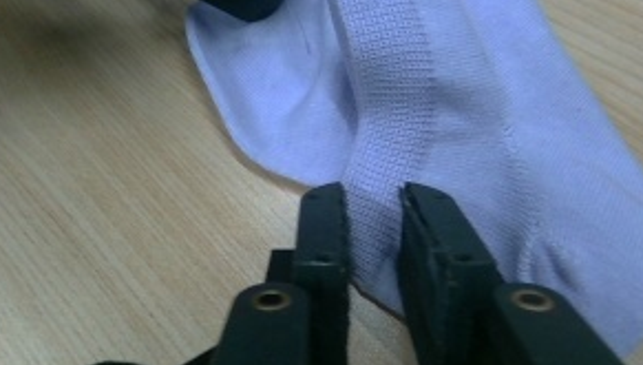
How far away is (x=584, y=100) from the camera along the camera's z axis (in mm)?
116

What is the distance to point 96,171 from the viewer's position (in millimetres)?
128

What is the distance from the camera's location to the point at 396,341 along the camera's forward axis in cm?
10.3

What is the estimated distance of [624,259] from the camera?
98mm

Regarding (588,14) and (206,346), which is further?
(588,14)

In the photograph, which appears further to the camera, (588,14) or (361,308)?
(588,14)

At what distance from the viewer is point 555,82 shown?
0.383ft

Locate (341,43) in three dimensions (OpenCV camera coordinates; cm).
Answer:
(0.5, -3.2, 11.0)

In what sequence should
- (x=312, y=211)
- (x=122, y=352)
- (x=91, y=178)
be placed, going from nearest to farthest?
1. (x=312, y=211)
2. (x=122, y=352)
3. (x=91, y=178)

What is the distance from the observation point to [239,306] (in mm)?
66

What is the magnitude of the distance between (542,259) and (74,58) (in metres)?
0.139

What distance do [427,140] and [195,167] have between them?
5.9 cm

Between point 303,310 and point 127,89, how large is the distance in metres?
0.101

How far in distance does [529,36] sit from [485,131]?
3.0 cm

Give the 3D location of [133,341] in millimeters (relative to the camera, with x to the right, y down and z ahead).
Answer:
(-42, 36, 108)

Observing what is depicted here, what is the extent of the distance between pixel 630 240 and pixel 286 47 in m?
0.097

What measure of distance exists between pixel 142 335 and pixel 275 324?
0.059 meters

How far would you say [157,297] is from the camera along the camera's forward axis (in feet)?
0.367

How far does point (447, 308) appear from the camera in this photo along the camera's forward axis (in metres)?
0.070

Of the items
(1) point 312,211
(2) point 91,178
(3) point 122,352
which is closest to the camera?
(1) point 312,211

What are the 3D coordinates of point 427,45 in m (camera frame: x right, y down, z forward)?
(0.023, -0.030, 0.105)

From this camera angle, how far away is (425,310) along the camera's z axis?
76 millimetres

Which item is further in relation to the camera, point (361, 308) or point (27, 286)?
point (27, 286)
